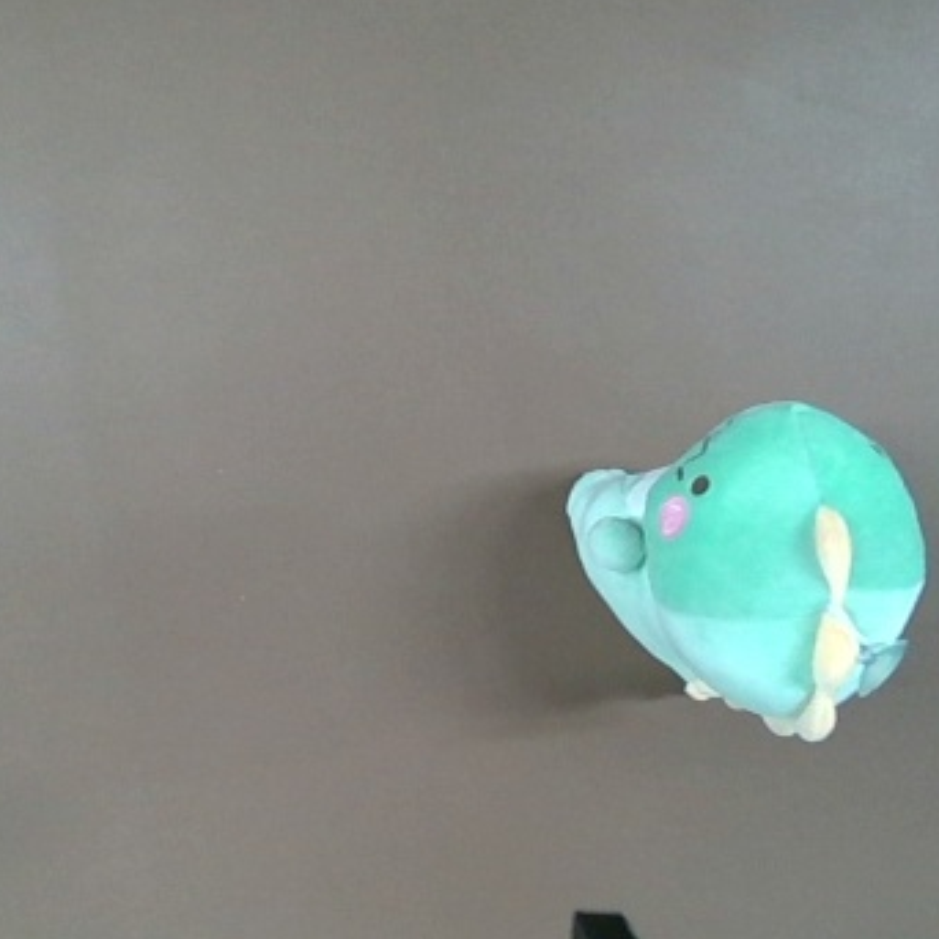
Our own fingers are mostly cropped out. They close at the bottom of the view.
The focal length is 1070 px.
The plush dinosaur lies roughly 28.5 centimetres from the fingertips.
